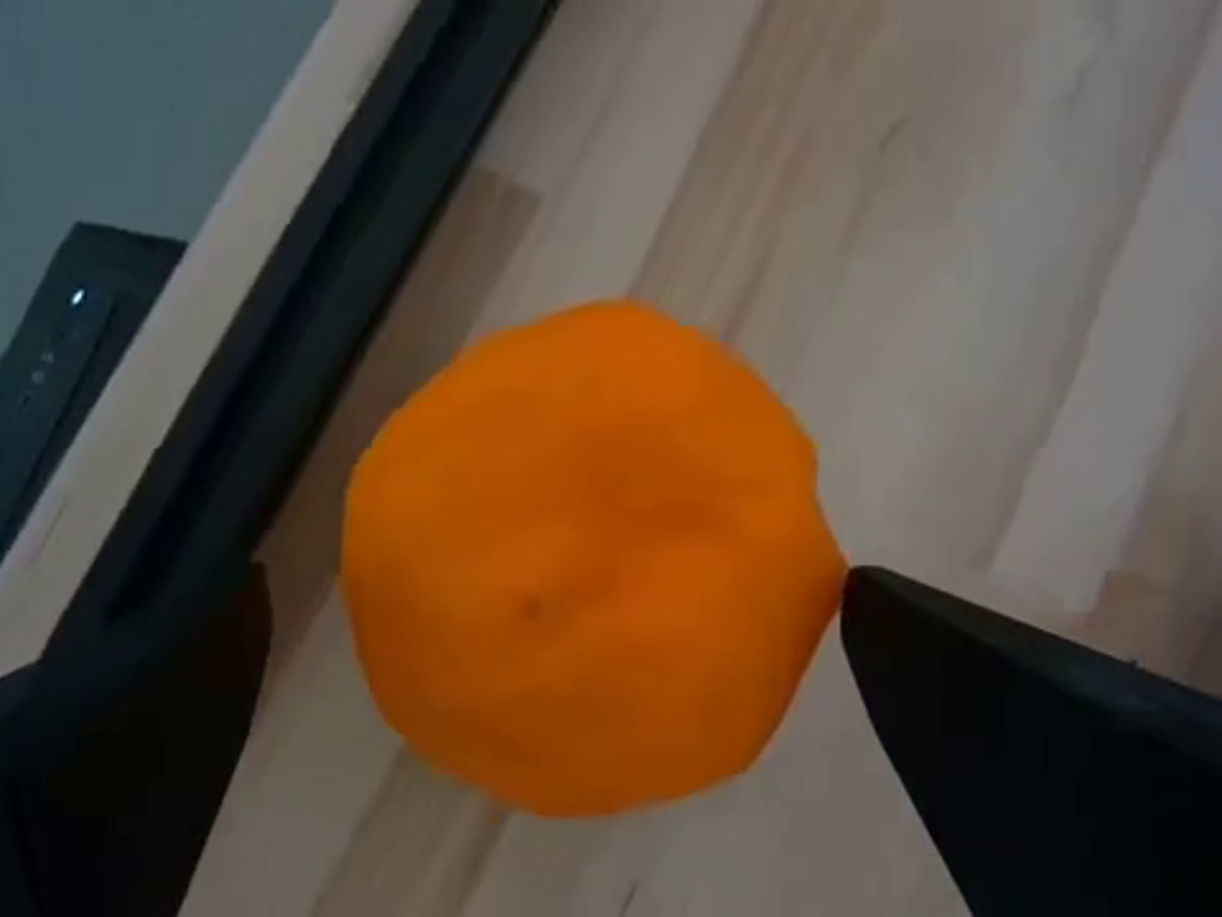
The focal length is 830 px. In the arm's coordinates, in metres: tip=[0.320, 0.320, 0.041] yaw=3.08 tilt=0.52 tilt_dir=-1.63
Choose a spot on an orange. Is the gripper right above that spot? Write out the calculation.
Orange: at (584, 556)
Where the gripper would land: (576, 610)
Offset right in the image ≈ 0.001 m
Offset up in the image ≈ 0.006 m
Image right, in the arm's axes = (cos(yaw), sin(yaw)) = (cos(3.08), sin(3.08)) = (-0.998, 0.062)
Image up, in the arm's axes = (-sin(yaw), cos(yaw)) = (-0.062, -0.998)
Move = offset right * image right + offset up * image up = 0.001 * (-0.998, 0.062) + 0.006 * (-0.062, -0.998) = (-0.001, -0.006) m
New position = tip + move = (0.320, 0.320) + (-0.001, -0.006) = (0.319, 0.314) m
Length of the move = sqrt((-0.001)^2 + (-0.006)^2) = 0.006 m
Lined up (within 0.02 m)? 0.006 < 0.02, so yes
